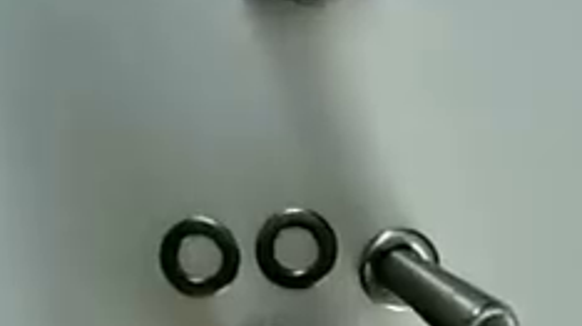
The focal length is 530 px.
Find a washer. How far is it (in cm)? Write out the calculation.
Pixel: (299, 217)
Edges: (257, 248), (337, 248)
Size in pixels = 337 − 257 = 80 px
Physical size ≈ 2.0 cm
Distance = focal length × physical size ÷ size in pixels = 530 × 2.0 ÷ 80 = 13.2 cm
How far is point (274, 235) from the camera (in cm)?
12.7
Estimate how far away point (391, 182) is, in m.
0.13
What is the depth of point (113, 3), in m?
0.13
